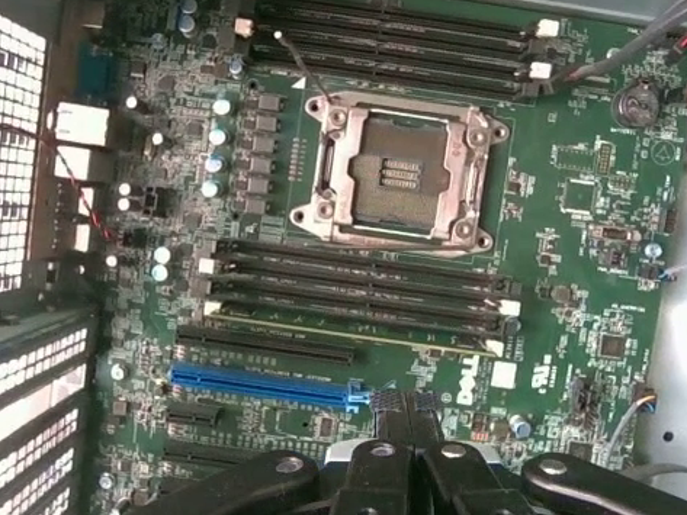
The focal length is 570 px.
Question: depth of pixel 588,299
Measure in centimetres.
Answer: Roughly 29.3 centimetres

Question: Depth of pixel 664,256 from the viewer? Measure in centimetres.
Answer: Roughly 28.9 centimetres

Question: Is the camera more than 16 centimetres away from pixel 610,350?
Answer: Yes

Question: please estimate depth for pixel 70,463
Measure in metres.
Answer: Roughly 0.295 metres

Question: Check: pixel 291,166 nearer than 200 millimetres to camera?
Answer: No

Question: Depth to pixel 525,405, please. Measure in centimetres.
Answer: Roughly 29.9 centimetres

